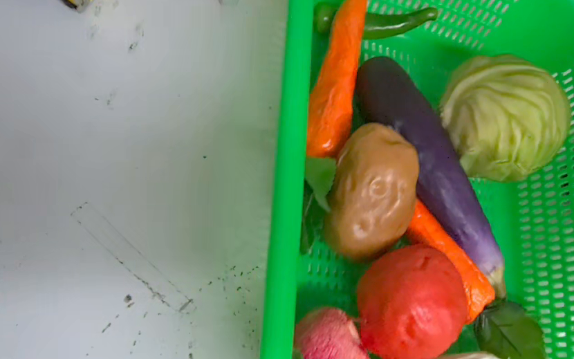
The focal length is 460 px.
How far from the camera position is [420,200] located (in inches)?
12.51

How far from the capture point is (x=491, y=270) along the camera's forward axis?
0.306 m

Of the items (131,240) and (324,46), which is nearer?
(131,240)

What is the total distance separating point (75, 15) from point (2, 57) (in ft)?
0.170

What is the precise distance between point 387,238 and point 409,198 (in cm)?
2.8

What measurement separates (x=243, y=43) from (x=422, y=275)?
0.216 m

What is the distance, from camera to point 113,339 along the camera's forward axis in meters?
0.278

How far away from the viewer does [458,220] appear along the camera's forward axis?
30.8cm

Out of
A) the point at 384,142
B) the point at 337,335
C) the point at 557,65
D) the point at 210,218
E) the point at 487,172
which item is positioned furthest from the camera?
the point at 557,65

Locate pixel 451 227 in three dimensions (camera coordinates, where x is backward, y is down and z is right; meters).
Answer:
(-0.311, 0.032, 0.116)

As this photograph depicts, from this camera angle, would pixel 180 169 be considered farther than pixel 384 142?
Yes

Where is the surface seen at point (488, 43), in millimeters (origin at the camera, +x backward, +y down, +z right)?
(-407, -108, 177)

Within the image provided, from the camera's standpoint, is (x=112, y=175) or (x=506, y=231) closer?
(x=112, y=175)

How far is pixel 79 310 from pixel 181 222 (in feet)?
0.256

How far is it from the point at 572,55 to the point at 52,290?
0.411m

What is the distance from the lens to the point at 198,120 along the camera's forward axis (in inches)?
13.61

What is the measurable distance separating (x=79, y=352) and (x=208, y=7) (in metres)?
0.244

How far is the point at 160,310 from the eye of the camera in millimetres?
292

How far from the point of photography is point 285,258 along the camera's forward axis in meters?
0.223

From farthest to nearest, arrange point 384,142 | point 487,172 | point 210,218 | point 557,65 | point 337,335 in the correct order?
point 557,65
point 487,172
point 210,218
point 384,142
point 337,335

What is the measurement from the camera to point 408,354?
27.1 cm

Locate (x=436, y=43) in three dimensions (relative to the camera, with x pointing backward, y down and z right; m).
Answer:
(-0.409, -0.106, 0.131)

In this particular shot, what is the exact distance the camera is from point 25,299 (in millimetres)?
274
